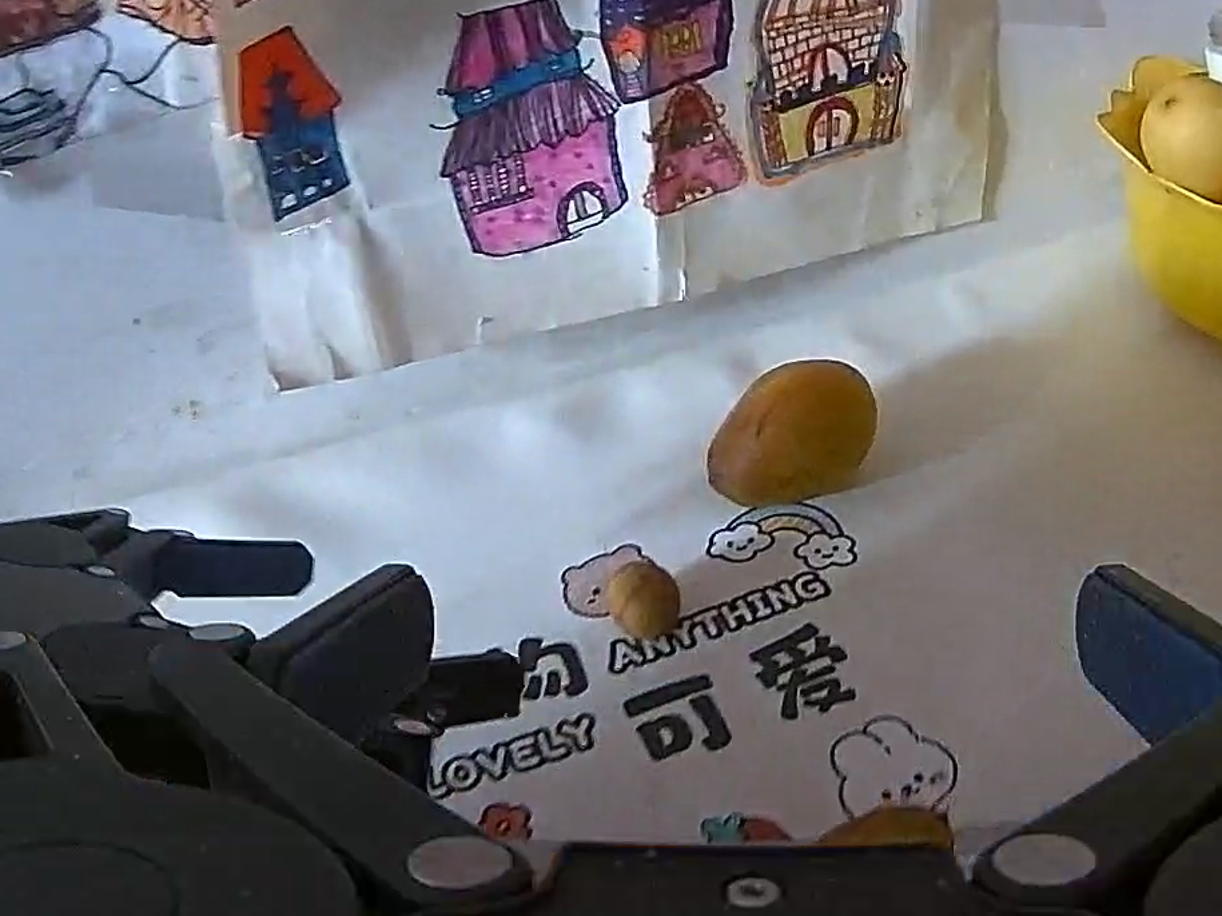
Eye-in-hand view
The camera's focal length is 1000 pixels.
Can you estimate how wide the small brown fruit at column 797, row 435 actually is?
Around 6.7 centimetres
Camera-to-small brown fruit at column 797, row 435 range?
Around 38.3 centimetres
